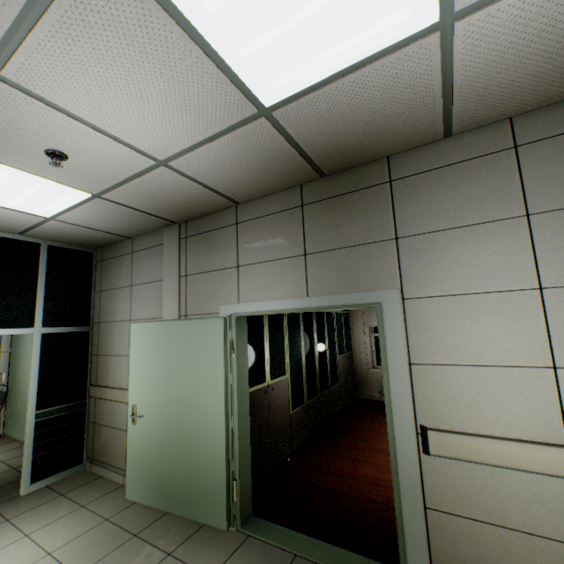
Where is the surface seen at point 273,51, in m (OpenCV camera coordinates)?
(-0.04, -1.13, 1.39)

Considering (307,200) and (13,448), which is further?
(13,448)

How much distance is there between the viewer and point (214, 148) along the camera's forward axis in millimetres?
2123

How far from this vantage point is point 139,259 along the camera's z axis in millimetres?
3994

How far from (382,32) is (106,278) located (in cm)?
458

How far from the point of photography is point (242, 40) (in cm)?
133

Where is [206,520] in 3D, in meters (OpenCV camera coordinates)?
(-0.75, 2.36, 2.79)

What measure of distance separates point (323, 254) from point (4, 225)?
384 cm

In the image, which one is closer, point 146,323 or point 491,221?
point 491,221

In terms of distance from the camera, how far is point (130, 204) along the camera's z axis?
119 inches

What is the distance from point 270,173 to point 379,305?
1475 millimetres

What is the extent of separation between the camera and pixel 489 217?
77.4 inches

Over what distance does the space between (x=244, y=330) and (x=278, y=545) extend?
6.40ft

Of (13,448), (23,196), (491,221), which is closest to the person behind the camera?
(491,221)

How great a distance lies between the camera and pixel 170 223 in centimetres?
360

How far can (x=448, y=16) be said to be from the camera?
128cm

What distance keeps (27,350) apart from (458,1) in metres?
7.64

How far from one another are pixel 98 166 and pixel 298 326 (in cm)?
346

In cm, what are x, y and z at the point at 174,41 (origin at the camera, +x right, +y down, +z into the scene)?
(-50, -112, 132)

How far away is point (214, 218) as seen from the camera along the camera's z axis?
333cm

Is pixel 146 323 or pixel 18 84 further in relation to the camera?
pixel 146 323

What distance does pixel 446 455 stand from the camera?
1.91 meters

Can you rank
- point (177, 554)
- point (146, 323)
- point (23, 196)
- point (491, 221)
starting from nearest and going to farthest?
1. point (491, 221)
2. point (177, 554)
3. point (23, 196)
4. point (146, 323)
